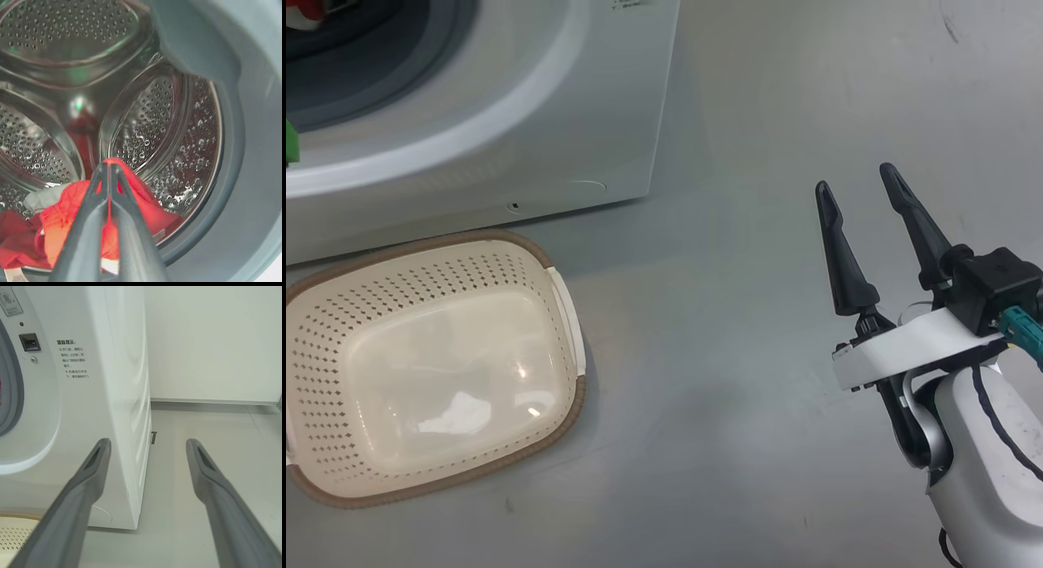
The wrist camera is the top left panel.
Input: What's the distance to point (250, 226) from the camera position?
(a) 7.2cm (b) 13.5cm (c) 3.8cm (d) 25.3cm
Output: (b)
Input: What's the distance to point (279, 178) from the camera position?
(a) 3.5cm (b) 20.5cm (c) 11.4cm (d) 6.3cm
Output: (c)
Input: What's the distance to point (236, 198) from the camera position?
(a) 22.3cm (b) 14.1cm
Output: (b)
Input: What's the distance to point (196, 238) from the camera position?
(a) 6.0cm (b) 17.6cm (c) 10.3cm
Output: (b)
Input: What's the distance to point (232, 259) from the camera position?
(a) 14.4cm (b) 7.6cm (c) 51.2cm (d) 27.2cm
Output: (a)
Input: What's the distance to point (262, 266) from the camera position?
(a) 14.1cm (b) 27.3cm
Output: (a)
